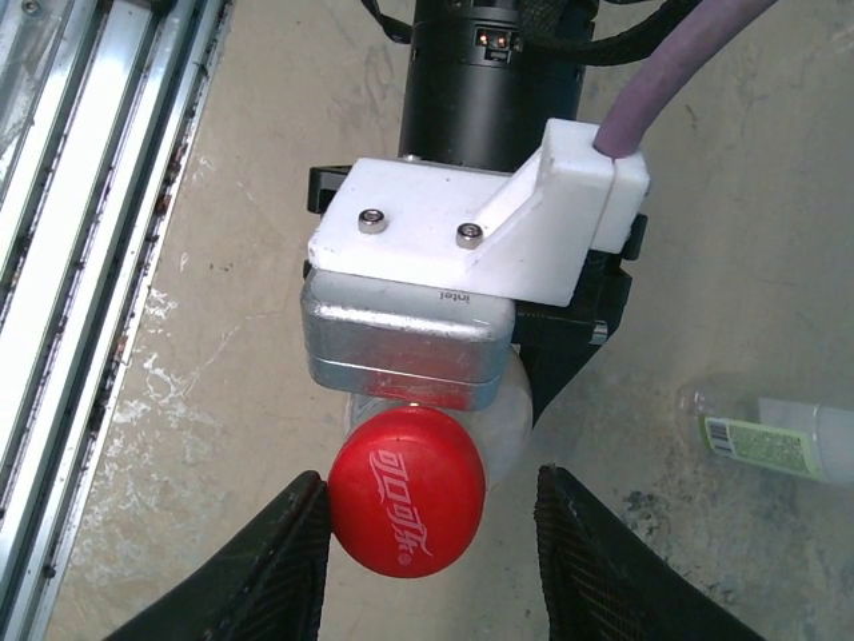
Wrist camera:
(1) Between the bottle at pixel (802, 440) and the red cap at pixel (407, 481), which would max() with key set to pixel x return, the red cap at pixel (407, 481) or the bottle at pixel (802, 440)?
Solution: The bottle
(2) With x increasing to the right across the image, is the x-coordinate of the bottle at pixel (802, 440) greater than that of the red cap at pixel (407, 481)?
Solution: Yes
(3) With equal real widths, which would appear narrower in the image: the bottle at pixel (802, 440) or the red cap at pixel (407, 481)?
Solution: The bottle
